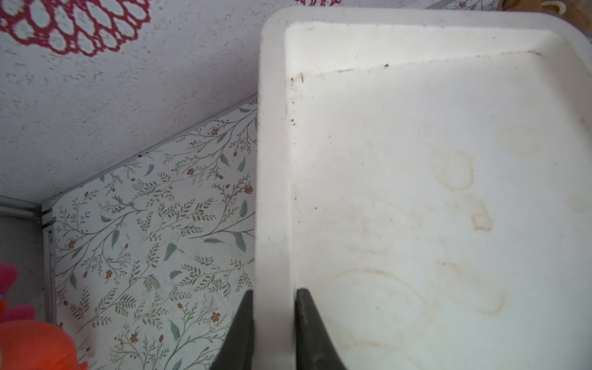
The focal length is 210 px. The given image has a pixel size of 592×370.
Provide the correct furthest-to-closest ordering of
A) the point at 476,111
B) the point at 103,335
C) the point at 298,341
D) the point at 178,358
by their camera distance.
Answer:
1. the point at 103,335
2. the point at 178,358
3. the point at 476,111
4. the point at 298,341

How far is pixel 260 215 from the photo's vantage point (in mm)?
81

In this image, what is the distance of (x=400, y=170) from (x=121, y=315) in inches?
18.28

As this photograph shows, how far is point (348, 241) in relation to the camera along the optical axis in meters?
0.104

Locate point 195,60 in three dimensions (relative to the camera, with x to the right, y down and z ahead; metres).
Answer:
(-0.156, -0.197, 0.356)

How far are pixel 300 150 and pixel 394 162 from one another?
0.052 meters

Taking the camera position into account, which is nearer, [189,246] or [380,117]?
[380,117]

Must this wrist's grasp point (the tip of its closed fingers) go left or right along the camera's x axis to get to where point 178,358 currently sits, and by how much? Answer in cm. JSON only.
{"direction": "left", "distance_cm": 16.6}

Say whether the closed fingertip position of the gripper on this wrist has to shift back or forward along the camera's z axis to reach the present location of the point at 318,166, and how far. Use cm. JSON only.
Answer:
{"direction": "forward", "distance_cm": 2.1}

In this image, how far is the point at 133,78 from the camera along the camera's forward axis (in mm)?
340

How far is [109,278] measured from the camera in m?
0.371

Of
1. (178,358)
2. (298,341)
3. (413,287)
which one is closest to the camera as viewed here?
(298,341)

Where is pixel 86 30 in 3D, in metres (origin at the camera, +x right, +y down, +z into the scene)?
(-0.262, -0.187, 0.270)

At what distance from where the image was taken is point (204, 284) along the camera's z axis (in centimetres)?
34.4

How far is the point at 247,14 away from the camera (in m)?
0.328

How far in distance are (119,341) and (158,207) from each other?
208 mm

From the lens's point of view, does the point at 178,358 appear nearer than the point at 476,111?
No

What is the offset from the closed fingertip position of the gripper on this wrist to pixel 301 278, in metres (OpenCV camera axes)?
(0.006, -0.008, 0.002)

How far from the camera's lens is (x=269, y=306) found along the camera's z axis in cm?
7.0

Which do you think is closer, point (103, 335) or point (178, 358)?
point (178, 358)

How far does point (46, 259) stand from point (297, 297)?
1.890 feet

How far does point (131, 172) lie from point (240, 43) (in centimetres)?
33.1

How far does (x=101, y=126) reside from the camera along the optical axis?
0.382 m

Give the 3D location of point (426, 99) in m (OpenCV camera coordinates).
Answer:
(0.083, -0.046, 0.123)

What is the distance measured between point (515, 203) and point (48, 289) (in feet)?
2.124

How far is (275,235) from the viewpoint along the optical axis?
7.8cm

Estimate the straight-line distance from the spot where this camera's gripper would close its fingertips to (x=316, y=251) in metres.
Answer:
0.024
